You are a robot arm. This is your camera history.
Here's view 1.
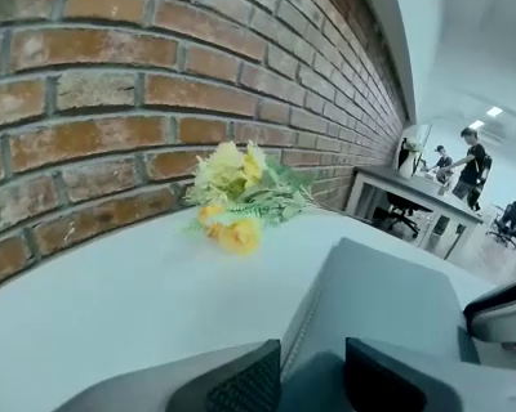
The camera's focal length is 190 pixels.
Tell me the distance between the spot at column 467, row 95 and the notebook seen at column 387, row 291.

About 331.9 centimeters.

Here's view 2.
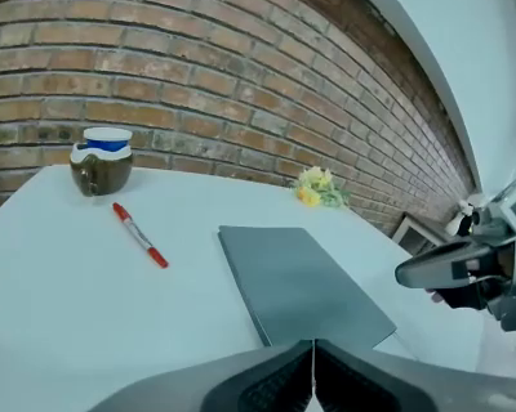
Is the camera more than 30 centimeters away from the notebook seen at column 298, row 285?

No.

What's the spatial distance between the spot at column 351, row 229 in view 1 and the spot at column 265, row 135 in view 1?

About 32.9 centimeters.

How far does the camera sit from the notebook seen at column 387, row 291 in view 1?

About 12.1 centimeters.

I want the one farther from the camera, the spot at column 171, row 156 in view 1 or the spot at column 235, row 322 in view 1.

The spot at column 171, row 156 in view 1.

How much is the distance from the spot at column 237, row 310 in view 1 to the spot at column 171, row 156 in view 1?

About 29.8 centimeters.

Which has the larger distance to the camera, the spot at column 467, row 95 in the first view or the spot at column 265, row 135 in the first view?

The spot at column 467, row 95 in the first view.

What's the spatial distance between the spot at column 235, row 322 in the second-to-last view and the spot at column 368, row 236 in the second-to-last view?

About 22.4 centimeters.

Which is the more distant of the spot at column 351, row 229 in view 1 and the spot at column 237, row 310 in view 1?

The spot at column 351, row 229 in view 1.

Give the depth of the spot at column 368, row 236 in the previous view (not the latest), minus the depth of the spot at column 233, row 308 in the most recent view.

8.4 centimeters.

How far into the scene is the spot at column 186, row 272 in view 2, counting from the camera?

About 19.6 centimeters.

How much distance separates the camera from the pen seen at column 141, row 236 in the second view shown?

About 22.6 centimeters.

